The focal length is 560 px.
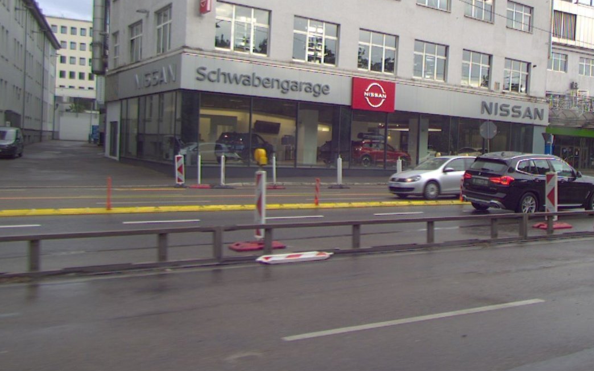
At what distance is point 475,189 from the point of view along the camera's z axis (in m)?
13.8

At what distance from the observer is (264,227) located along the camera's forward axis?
26.9ft

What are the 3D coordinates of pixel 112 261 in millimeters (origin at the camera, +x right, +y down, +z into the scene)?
(-2608, 1032, 8309)

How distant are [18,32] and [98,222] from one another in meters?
47.5

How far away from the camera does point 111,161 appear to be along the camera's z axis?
3561cm

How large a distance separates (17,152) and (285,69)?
66.5 ft

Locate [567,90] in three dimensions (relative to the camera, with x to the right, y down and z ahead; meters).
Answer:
(28.12, -9.43, 55.73)

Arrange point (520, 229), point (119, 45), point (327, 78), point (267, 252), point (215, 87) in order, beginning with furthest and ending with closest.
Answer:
point (119, 45)
point (327, 78)
point (215, 87)
point (520, 229)
point (267, 252)

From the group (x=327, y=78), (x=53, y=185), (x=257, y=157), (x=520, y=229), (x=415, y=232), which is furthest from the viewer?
(x=327, y=78)

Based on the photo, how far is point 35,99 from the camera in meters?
65.2

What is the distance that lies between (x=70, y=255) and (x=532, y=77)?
3776 centimetres

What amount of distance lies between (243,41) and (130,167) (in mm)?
8905

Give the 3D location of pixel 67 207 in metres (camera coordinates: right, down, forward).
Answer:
(-5.26, 0.49, 13.50)

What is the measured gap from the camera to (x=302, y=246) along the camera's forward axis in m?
9.61

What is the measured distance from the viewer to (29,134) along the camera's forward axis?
199 ft

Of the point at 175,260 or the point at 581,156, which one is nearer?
the point at 175,260

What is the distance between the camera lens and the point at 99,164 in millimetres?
32564

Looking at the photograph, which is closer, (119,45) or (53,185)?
(53,185)

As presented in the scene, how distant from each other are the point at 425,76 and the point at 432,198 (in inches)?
731

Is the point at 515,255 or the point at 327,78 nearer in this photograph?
the point at 515,255

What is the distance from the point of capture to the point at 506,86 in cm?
3802

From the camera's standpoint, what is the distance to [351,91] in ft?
100

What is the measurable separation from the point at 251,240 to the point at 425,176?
10.0 metres
